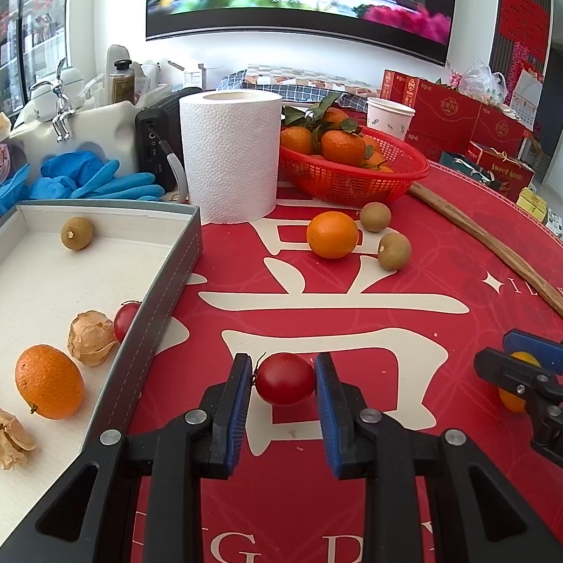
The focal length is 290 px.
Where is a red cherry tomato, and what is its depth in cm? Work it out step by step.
Pixel: (285, 378)
Edges: (284, 352), (286, 407)
Size in pixels = sqrt((286 - 284)^2 + (407 - 352)^2) = 55 px
Physical size ≈ 2.2 cm
Distance from the camera = focal length * physical size / size in pixels = 290 * 2.2 / 55 = 11.6 cm
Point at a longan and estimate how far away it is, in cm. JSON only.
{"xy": [77, 233], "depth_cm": 17.2}
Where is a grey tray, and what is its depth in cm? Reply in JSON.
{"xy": [158, 294], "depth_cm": 13.3}
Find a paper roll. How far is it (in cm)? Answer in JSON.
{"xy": [230, 154], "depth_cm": 18.2}
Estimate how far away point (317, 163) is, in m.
0.203
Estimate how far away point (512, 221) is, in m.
0.299
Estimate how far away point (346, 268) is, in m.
0.197
